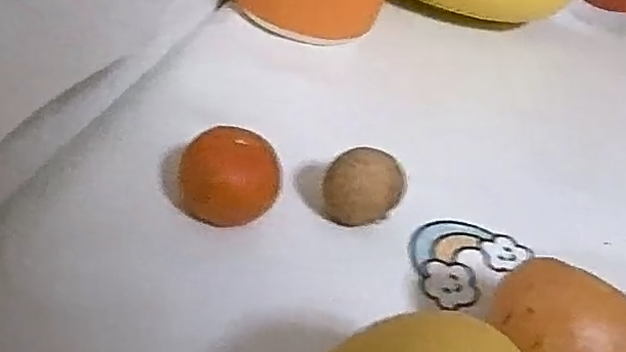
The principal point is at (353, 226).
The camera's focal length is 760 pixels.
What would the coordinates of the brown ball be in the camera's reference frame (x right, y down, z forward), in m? (0.004, -0.021, 0.243)
